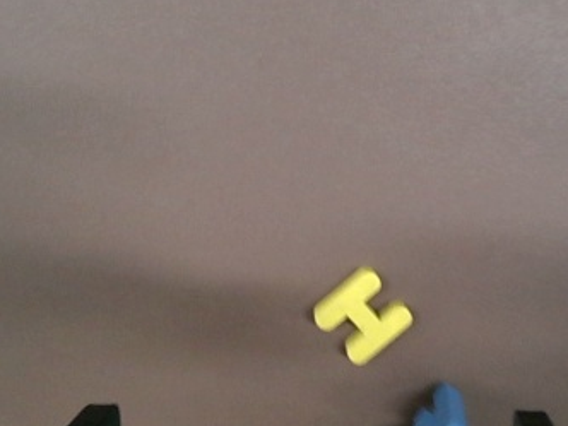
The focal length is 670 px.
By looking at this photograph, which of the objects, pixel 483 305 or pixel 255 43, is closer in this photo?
pixel 255 43

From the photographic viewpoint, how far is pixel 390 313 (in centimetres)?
27.2

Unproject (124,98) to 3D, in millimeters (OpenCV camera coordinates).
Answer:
(-61, -44, 263)

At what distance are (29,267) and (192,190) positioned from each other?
7.2 cm

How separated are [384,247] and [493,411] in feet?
0.300

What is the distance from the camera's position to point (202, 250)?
27.5 centimetres

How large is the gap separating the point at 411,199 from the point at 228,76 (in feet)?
0.289

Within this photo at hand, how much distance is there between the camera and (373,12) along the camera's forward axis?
0.833 ft

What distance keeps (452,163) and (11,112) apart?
174 millimetres

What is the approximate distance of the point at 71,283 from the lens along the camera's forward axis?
0.915ft

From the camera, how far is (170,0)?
0.835ft

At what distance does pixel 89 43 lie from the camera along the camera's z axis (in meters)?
0.259

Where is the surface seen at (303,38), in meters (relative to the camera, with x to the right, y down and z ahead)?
(0.008, -0.068, 0.257)

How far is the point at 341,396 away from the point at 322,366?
16 millimetres

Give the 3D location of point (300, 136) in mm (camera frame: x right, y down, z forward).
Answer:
(7, -31, 265)

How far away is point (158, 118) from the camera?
0.867 feet

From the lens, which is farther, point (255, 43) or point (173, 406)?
point (173, 406)

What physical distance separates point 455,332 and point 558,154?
8.7 cm

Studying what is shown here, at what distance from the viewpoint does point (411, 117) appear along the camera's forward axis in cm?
26.2

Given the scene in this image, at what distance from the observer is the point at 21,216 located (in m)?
0.273

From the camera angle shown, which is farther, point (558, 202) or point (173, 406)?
point (173, 406)
